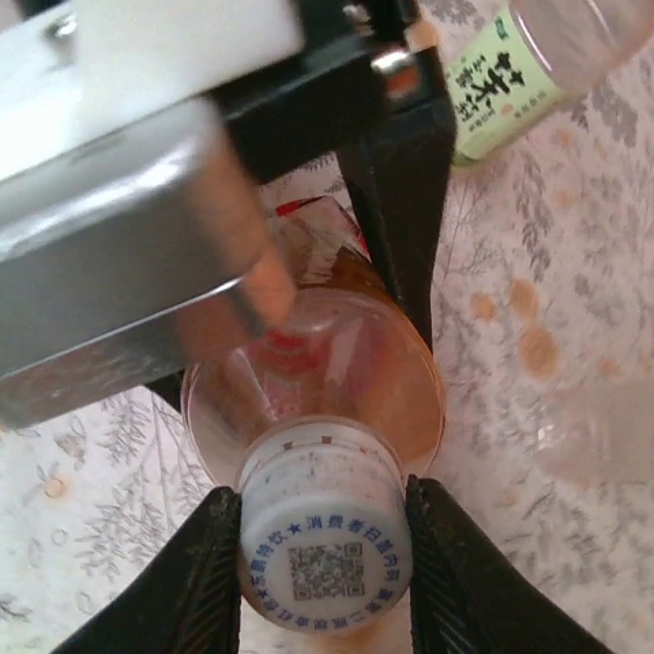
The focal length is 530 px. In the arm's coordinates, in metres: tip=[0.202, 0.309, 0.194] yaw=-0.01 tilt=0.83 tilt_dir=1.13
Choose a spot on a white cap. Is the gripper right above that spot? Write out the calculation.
White cap: pixel (319, 572)
Spot straight below the gripper: (162, 490)
Offset right in the picture ≈ -0.006 m, ignoring height (the point only appears right of the landing spot because of the viewpoint)
Offset up in the picture ≈ -0.008 m
Picture right, in the arm's axes = (cos(yaw), sin(yaw)) = (cos(-0.01), sin(-0.01)) = (1.000, -0.010)
Picture up, in the arm's axes = (-sin(yaw), cos(yaw)) = (0.010, 1.000)
Move = offset right × picture right + offset up × picture up = -0.006 × (1.000, -0.010) + (-0.008) × (0.010, 1.000) = (-0.006, -0.008) m
Target = tip + move = (0.202, 0.309) + (-0.006, -0.008) = (0.196, 0.301) m
Length of the move = √((-0.006)² + (-0.008)²) = 0.010 m
Lined up (within 0.02 m)? 0.010 < 0.02, so yes
